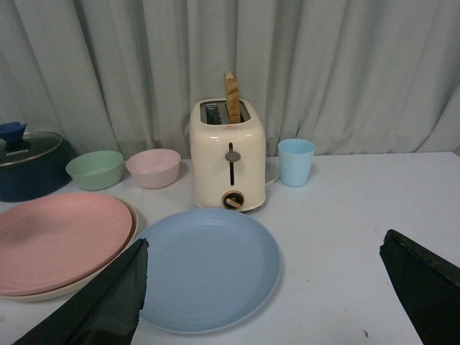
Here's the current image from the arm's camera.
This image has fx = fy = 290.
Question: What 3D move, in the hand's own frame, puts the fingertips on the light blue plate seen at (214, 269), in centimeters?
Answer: Left 3.2 centimeters, down 26.1 centimeters, forward 22.0 centimeters.

